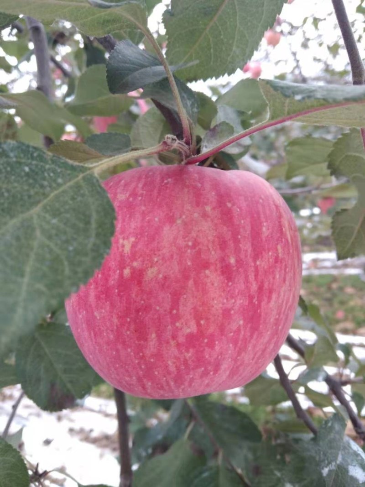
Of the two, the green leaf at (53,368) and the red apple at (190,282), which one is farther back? The green leaf
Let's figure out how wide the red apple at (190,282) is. About 87 millimeters
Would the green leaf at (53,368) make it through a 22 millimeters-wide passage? No
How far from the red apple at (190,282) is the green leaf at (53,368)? About 127 millimeters
